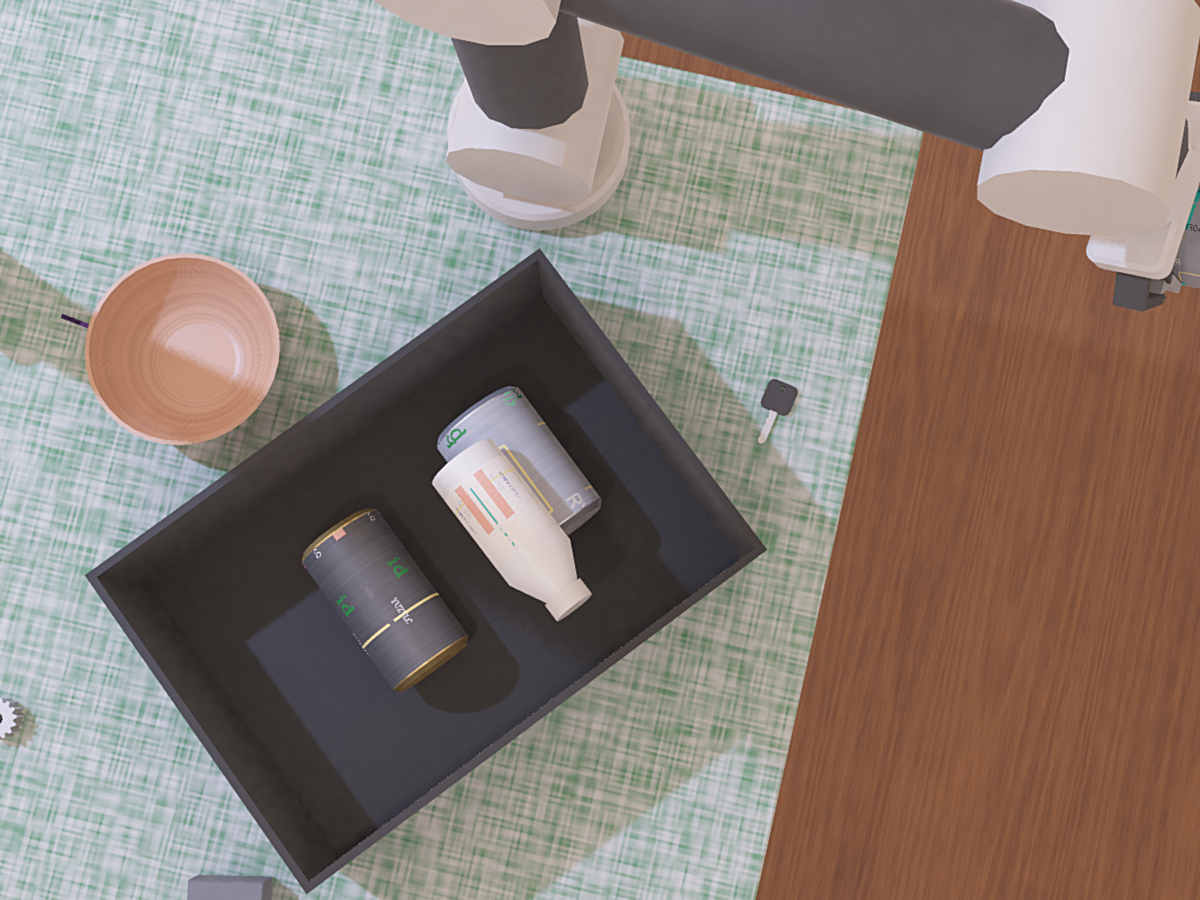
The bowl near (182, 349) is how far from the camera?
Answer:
1196mm
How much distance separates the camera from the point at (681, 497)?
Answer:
1182mm
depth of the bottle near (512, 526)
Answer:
1055mm
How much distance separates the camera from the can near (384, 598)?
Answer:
1106mm
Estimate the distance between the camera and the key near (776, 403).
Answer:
1190mm
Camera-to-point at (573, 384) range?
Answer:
1193mm
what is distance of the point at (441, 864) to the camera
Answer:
1149mm
